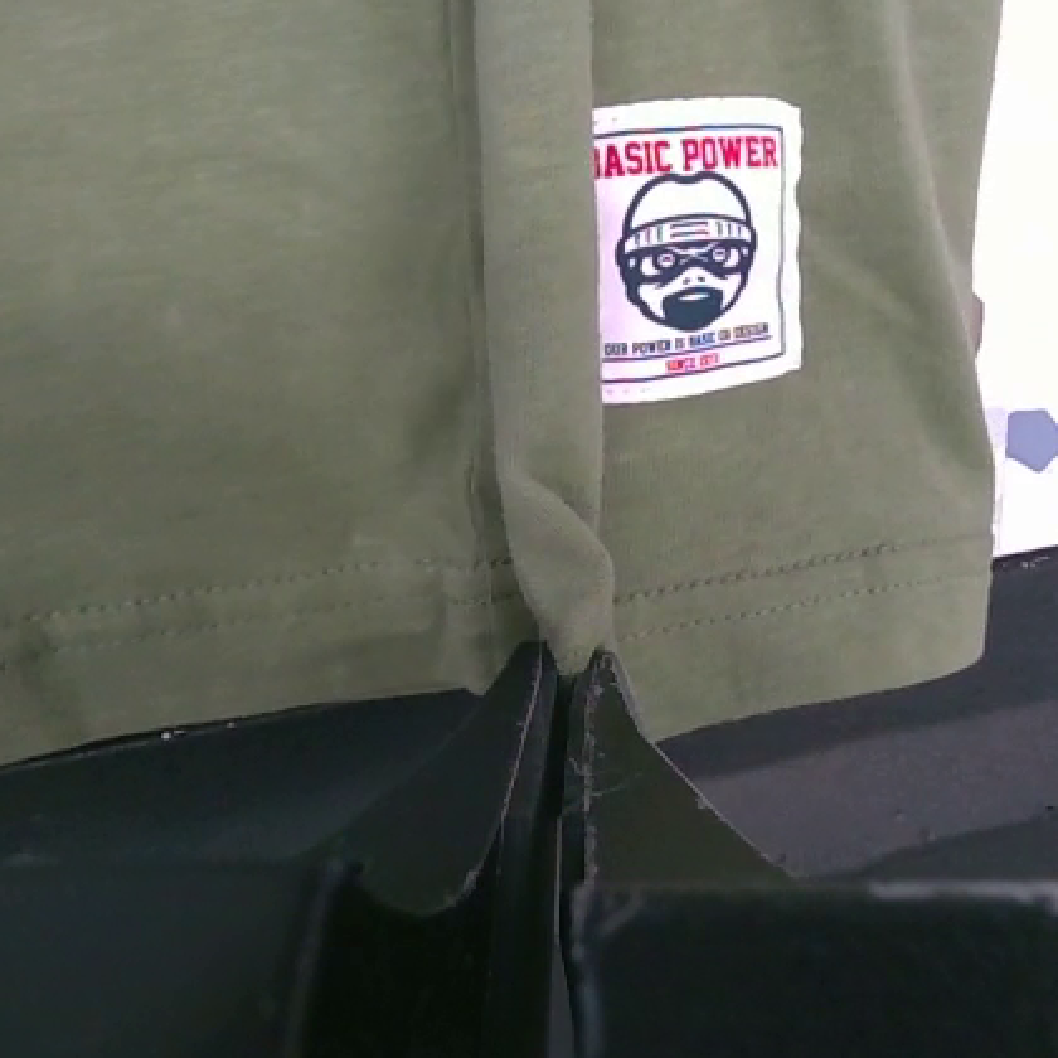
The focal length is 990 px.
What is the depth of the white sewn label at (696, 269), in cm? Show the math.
Actual span ≈ 4.5 cm
Opposite edges: (696, 99), (696, 394)
Span in pixels = 394 − 99 = 295 px
Depth = focal length × actual span ÷ span in pixels = 990 × 4.5 ÷ 295 = 15.1 cm
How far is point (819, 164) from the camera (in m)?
0.158
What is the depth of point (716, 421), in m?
0.165
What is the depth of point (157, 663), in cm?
15.4
